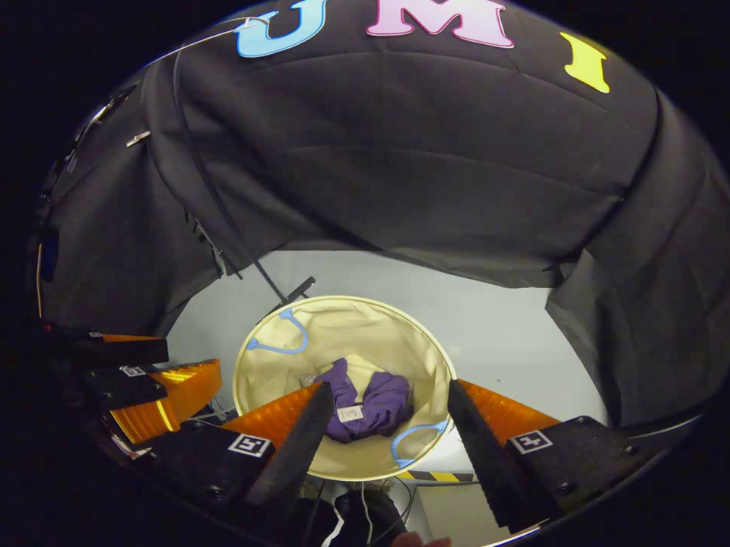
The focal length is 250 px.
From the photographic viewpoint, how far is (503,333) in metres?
0.797

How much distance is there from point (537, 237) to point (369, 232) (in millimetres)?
641

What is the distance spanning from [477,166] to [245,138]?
708mm

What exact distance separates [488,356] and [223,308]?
1.127 metres

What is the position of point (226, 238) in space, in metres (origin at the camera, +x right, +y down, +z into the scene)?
(-0.610, -0.173, 0.931)

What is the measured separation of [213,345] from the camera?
0.870 meters

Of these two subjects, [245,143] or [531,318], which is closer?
[245,143]

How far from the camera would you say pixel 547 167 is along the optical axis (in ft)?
1.613

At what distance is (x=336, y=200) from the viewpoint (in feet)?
2.489

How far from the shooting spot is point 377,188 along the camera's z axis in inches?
27.50

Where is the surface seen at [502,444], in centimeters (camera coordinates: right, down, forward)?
(5.0, 7.3, 5.8)

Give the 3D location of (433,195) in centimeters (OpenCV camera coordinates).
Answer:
(20.6, -27.3, 68.8)

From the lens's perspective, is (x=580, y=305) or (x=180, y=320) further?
(x=180, y=320)

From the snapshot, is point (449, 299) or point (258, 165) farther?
point (449, 299)

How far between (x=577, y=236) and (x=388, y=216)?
0.759 m

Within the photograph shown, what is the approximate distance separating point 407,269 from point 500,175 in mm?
544

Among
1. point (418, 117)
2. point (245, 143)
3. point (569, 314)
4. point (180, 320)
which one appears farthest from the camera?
point (180, 320)

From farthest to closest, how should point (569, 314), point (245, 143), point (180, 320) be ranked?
point (180, 320) → point (569, 314) → point (245, 143)

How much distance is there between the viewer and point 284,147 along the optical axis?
0.613 meters

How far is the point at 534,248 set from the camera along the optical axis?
786 mm

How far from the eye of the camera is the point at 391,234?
858 millimetres

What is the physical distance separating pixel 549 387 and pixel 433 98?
116.5 cm

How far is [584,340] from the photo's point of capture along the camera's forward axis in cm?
68.8
